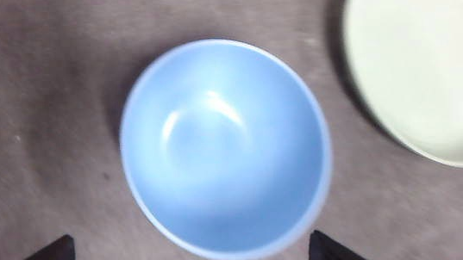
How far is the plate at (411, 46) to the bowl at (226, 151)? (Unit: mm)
204 millimeters

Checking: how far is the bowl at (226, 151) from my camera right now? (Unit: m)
0.294 meters

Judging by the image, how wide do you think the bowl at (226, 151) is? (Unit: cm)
13.8 centimeters

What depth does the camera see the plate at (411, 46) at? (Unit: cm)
35.3 centimeters

